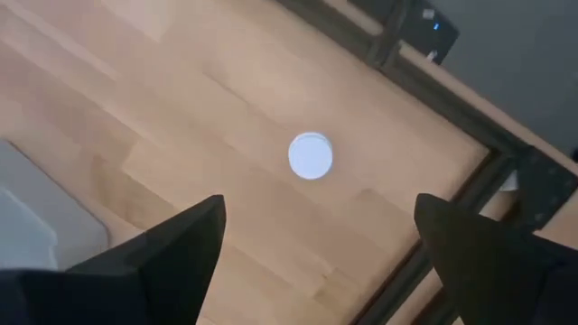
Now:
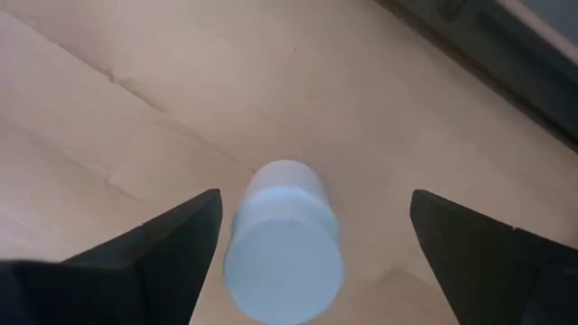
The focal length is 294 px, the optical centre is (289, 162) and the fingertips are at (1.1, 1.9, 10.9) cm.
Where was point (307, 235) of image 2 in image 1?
[320, 149]
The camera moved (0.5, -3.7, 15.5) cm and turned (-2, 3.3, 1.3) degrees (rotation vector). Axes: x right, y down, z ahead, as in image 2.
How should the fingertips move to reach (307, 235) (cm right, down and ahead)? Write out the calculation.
Match in image 1: (320, 149)
Lens distortion: small
Corrected for the turn = (320, 149) rotated by (2, -3.3, -1.3) degrees = (303, 138)
Parallax in y = 138 - 235 = -97 px
Pixels from centre = 138 - 162 = -24 px
Depth = (focal length * move down - pixels from centre * move ahead) / parallax = (294 * (-3.7) - (-24) * 15.5) / (-97) = (-1087.8 - (-372)) / (-97) = -715.8 / (-97) = 7.4 cm
Right of the camera = (x - centre x) * depth / focal length = (307 - 289) * 7.4 / 294 = 0.5 cm
Down from the camera = (y - centre y) * depth / focal length = (235 - 162) * 7.4 / 294 = 1.8 cm
Offset = (right, down, depth) - fingertips = (0.5, 1.8, 7.4) - (1.1, 1.9, 10.9) = (-0.6, -0.1, -3.5) cm
If I closed now, would that point be between the fingertips? maybe
